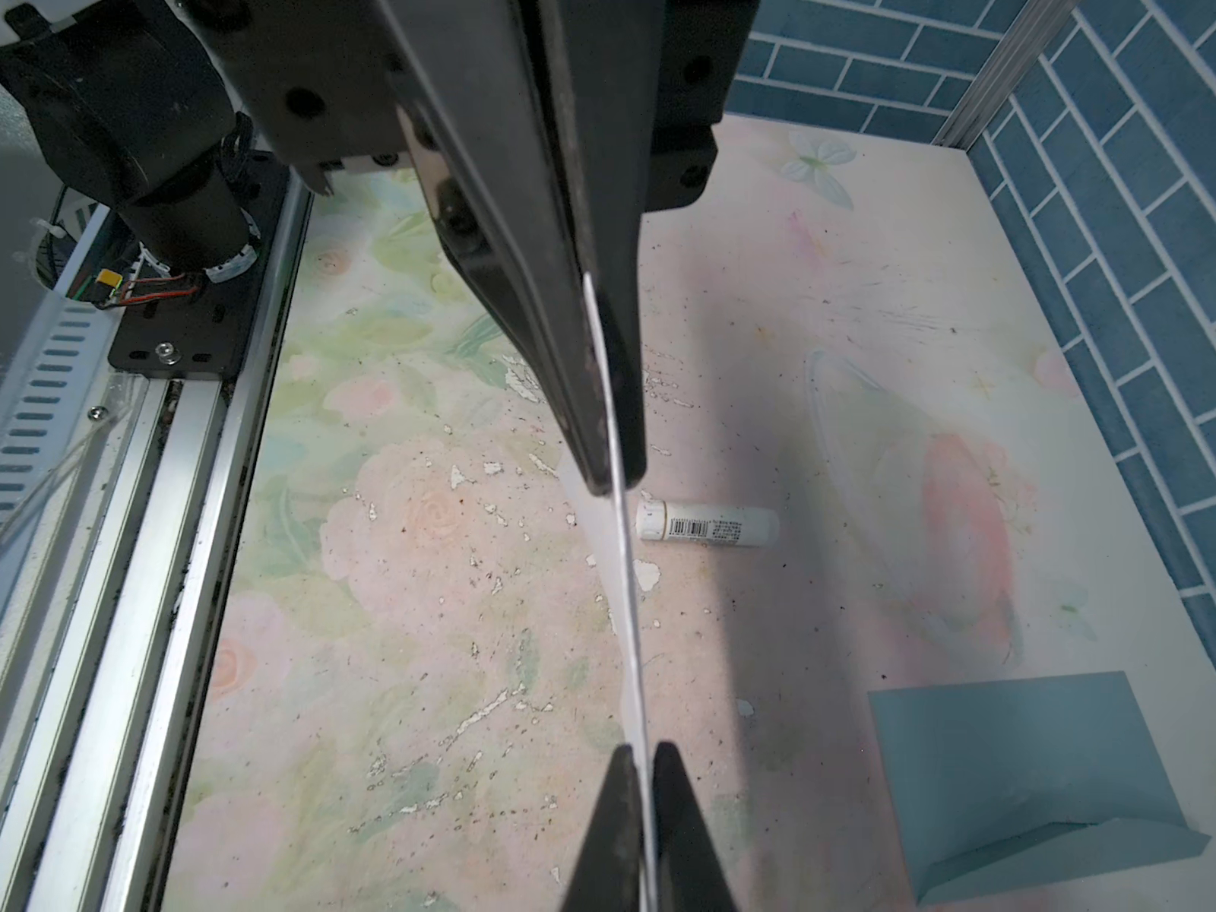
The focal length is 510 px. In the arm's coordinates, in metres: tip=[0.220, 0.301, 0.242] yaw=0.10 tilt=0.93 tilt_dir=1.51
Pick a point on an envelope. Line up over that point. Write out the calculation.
Envelope: pixel (1018, 774)
Where the gripper would land: (548, 753)
Offset right in the image: about 0.315 m
Offset up in the image: about -0.014 m
Image right, in the arm's axes = (cos(yaw), sin(yaw)) = (cos(0.10), sin(0.10)) = (0.995, 0.100)
Image up, in the arm's axes = (-sin(yaw), cos(yaw)) = (-0.100, 0.995)
Move = offset right * image right + offset up * image up = 0.315 * (0.995, 0.100) + (-0.014) * (-0.100, 0.995) = (0.315, 0.018) m
Goal = tip + move = (0.220, 0.301) + (0.315, 0.018) = (0.535, 0.319) m
Length of the move = sqrt(0.315^2 + 0.018^2) = 0.316 m
Lined up to begin with (within 0.02 m)? 0.316 >= 0.02, so no
